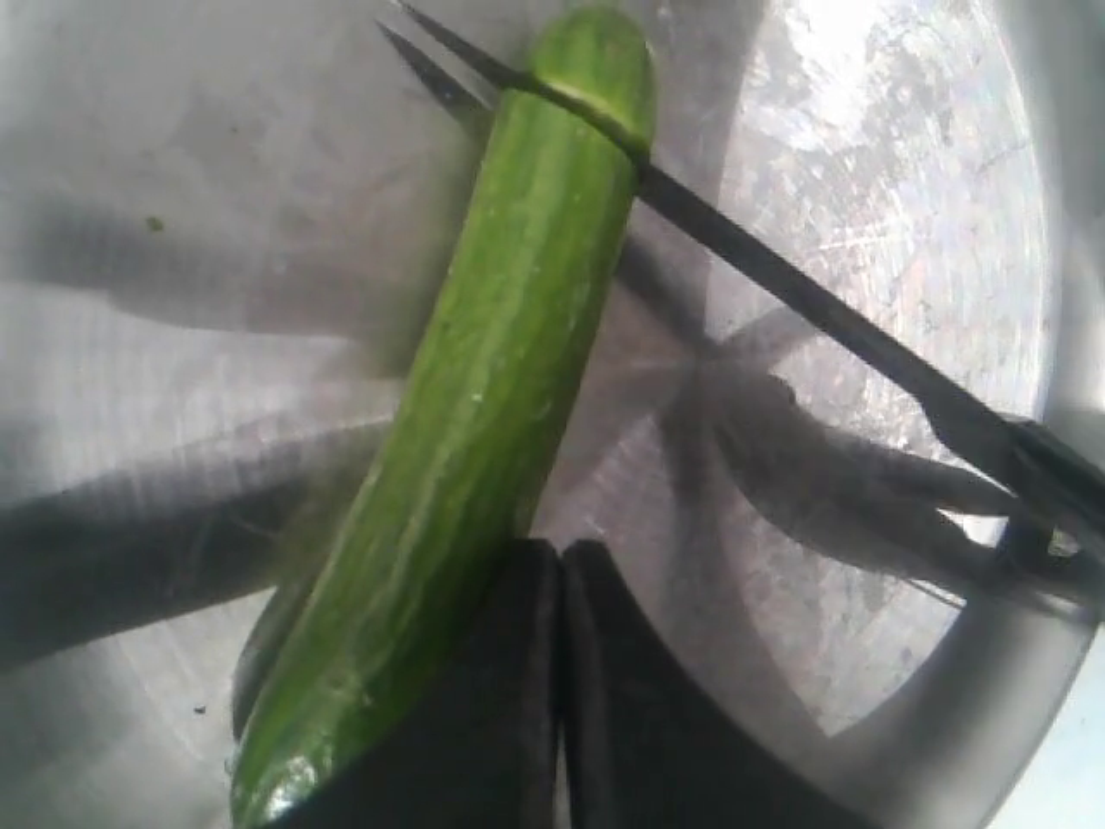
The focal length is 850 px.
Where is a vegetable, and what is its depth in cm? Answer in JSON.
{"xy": [458, 474], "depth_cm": 10.6}
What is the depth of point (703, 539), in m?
0.158
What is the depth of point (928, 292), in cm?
17.7
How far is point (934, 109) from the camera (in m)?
0.170
